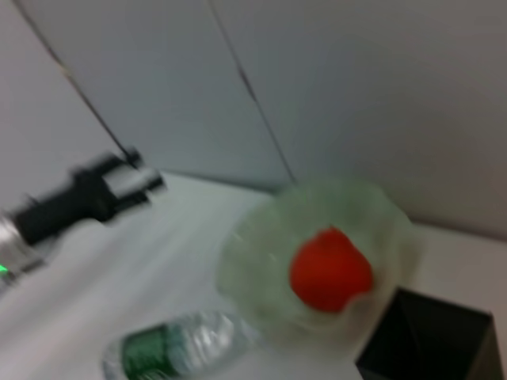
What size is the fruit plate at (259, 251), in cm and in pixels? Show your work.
Physical span ≈ 20.8 cm
Edge pixels: (236, 307), (394, 205)
Apparent span = √((394 − 236)² + (307 − 205)²) = 188 px
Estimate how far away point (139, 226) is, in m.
0.82
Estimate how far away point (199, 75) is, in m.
0.64
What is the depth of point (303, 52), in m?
0.49
